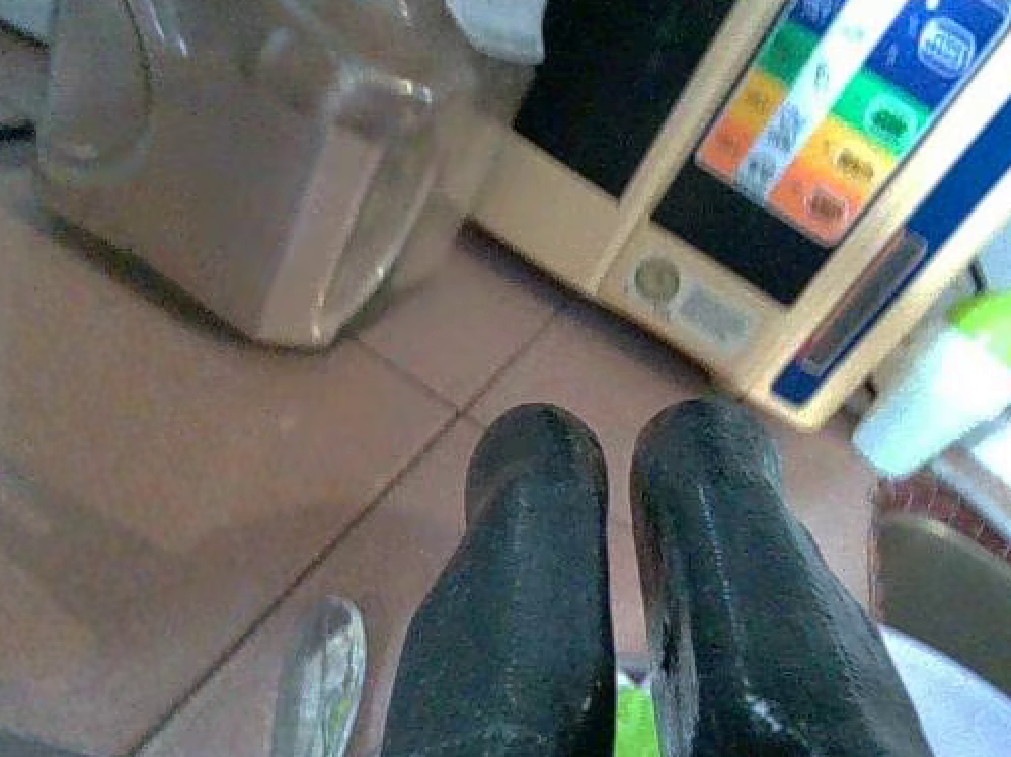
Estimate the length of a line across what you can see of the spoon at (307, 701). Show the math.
True size ~ 1.8 cm
Opposite edges: (278, 695), (355, 712)
Size in pixels = sqrt((355 - 278)**2 + (712 - 695)**2) = 79 px
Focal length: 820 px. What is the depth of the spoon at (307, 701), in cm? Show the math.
Distance = focal length * true size / size in pixels = 820 * 1.8 / 79 = 18.7 cm
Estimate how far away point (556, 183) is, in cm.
34.4
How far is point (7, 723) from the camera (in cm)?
16.0
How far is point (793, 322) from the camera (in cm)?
34.2
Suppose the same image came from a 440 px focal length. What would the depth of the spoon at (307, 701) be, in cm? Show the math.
Distance = focal length * true size / size in pixels = 440 * 1.8 / 79 = 10.0 cm
